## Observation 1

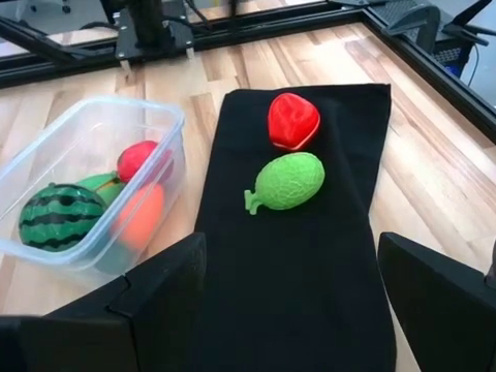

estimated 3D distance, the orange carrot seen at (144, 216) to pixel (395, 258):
9.4 in
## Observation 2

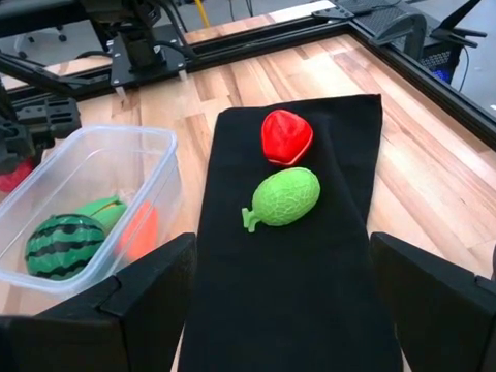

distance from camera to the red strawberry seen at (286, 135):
14.4 in
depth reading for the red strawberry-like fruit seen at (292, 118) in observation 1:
14.1 in
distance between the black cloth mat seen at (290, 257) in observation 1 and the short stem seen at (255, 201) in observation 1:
2.5 in
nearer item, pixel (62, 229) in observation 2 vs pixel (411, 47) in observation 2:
pixel (62, 229) in observation 2
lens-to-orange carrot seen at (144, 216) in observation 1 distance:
11.6 in
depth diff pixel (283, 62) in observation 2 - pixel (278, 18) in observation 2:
-4.4 in
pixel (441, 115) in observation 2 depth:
16.3 in
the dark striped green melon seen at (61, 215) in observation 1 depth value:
9.9 in
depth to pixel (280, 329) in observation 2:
10.1 in
